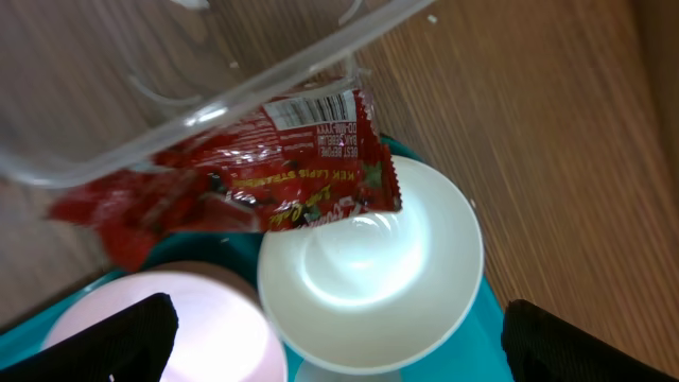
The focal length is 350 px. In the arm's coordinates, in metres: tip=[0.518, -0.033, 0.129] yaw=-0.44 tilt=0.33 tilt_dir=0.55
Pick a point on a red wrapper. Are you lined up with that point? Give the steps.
Red wrapper: pixel (289, 170)
Going straight down, the gripper lands at: (302, 207)
Gap right in the picture ~ -0.010 m
Gap up in the picture ~ 0.032 m
Picture right, in the arm's axes = (cos(yaw), sin(yaw)) = (cos(-0.44), sin(-0.44)) = (0.905, -0.426)
Picture up, in the arm's axes = (-sin(yaw), cos(yaw)) = (0.426, 0.905)
Move = gap right * picture right + gap up * picture up = -0.010 * (0.905, -0.426) + 0.032 * (0.426, 0.905) = (0.005, 0.033) m
Target = tip + move = (0.518, -0.033) + (0.005, 0.033) = (0.523, 0.000) m
Distance to move = sqrt(0.005**2 + 0.033**2) = 0.033 m
Lined up (within 0.02 m)? 0.033 >= 0.02, so no
